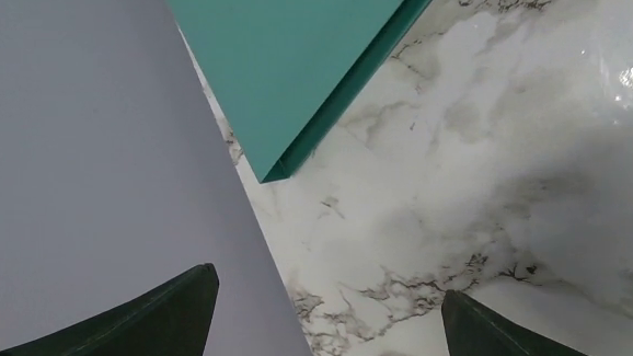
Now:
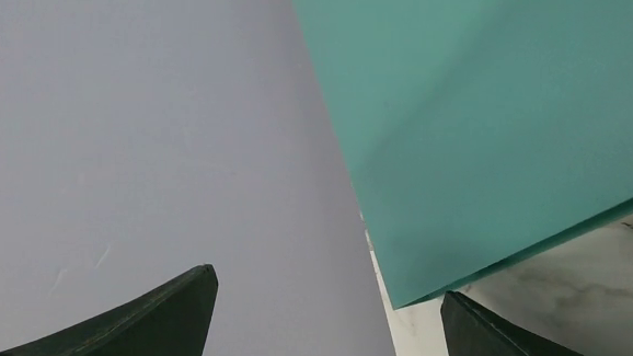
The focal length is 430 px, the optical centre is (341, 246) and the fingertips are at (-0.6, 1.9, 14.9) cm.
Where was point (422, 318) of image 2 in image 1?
[285, 200]
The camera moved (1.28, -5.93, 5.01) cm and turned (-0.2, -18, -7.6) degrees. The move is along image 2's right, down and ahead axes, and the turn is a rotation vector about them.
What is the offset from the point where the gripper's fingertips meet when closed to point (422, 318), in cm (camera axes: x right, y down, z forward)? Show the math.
In image 1: (285, 200)
Lens distortion: small
Corrected for the turn = (285, 200) rotated by (0.2, 18, 7.6) degrees = (428, 200)
Parallax in y = 200 - 318 = -118 px
Pixels from centre = 200 - 246 = -46 px
Depth = (focal length * move down - pixels from centre * move ahead) / parallax = (430 * (-5.93) - (-46) * 5.01) / (-118) = (-2549.9 - (-230.46)) / (-118) = -2319.44 / (-118) = 19.7 cm
Right of the camera = (x - centre x) * depth / focal length = (422 - 341) * 19.7 / 430 = 3.7 cm
Down from the camera = (y - centre y) * depth / focal length = (318 - 246) * 19.7 / 430 = 3.3 cm
From the fingertips = (right, down, depth) - fingertips = (3.7, 3.3, 19.7) - (-0.6, 1.9, 14.9) = (4.3, 1.4, 4.8) cm
Between the fingers? no
